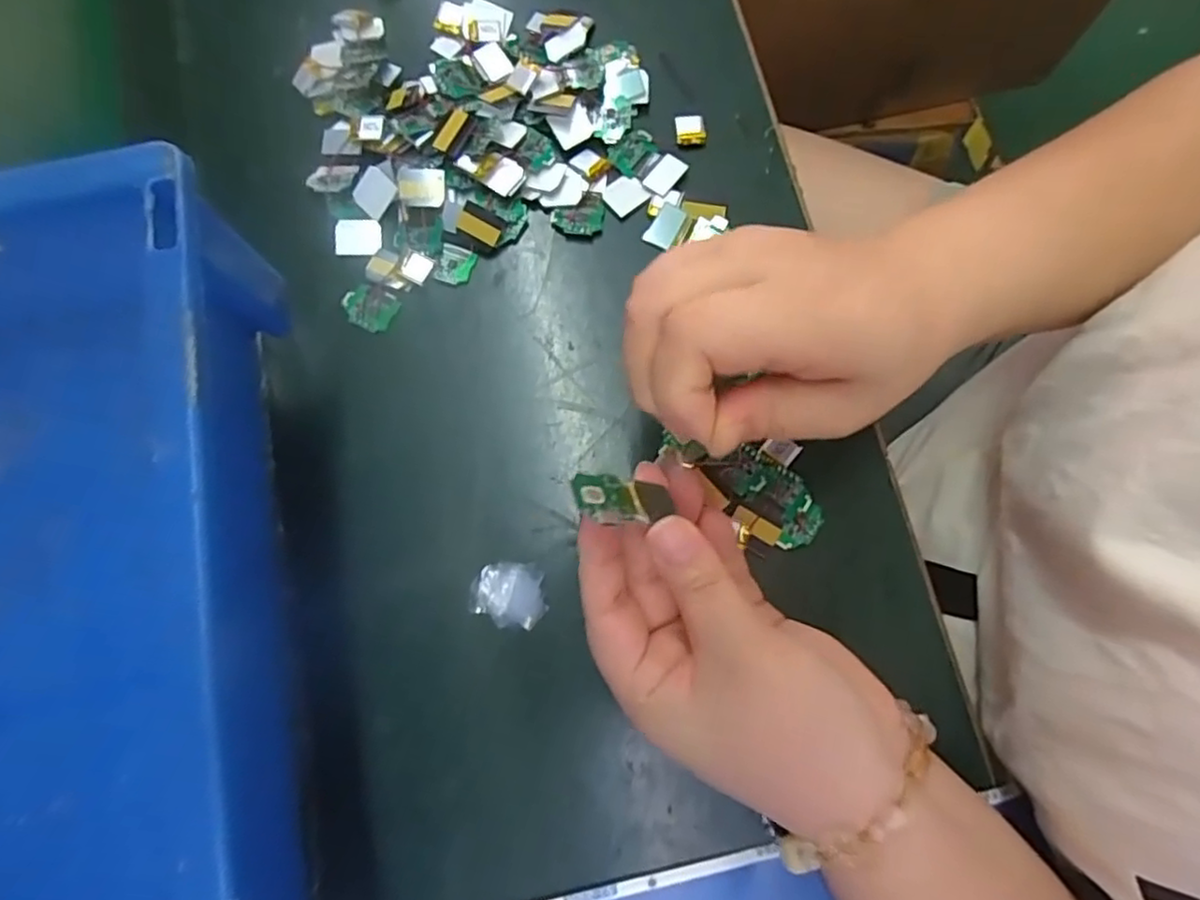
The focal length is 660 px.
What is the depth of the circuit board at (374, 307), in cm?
31.6
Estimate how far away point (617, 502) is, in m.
0.22
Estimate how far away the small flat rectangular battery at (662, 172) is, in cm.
32.8
